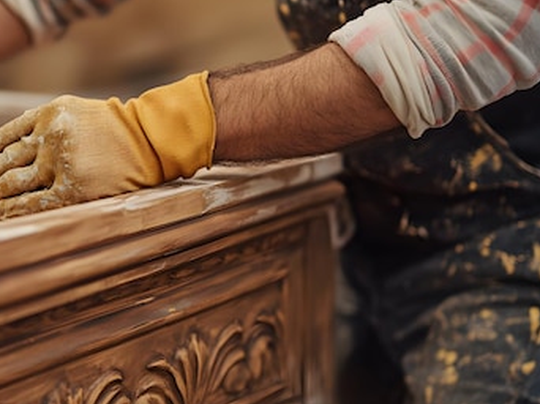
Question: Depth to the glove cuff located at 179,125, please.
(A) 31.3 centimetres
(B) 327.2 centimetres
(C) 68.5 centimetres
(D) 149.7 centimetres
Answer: (D)

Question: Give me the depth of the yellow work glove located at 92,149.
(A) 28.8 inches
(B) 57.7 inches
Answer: (B)

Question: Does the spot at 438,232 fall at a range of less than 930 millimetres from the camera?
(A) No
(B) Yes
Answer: (A)

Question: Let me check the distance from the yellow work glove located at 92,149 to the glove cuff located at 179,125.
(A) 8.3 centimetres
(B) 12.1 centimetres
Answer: (A)

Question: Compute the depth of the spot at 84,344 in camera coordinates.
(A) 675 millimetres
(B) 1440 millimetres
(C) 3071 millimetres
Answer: (B)

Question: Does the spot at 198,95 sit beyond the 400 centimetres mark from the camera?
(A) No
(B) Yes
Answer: (A)

